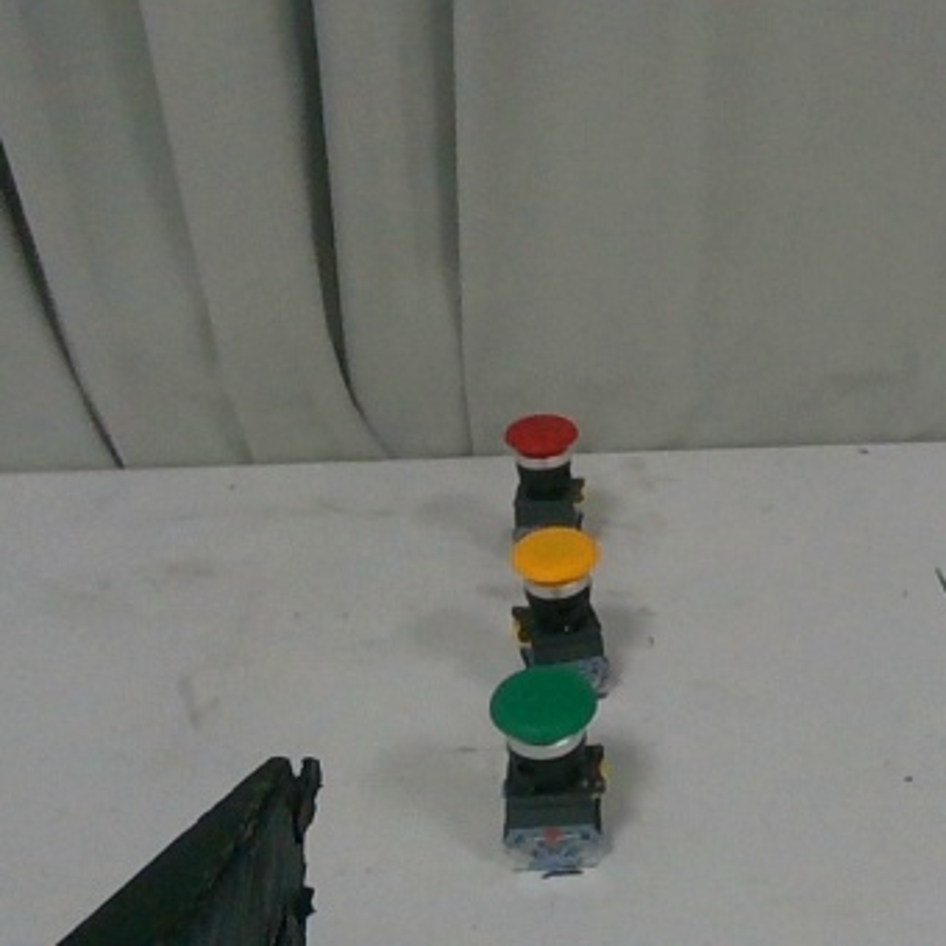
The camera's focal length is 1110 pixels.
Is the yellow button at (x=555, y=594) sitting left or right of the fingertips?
left
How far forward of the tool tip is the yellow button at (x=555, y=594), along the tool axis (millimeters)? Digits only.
318
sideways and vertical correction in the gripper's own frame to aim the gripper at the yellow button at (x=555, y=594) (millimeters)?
left: 39, then down: 197
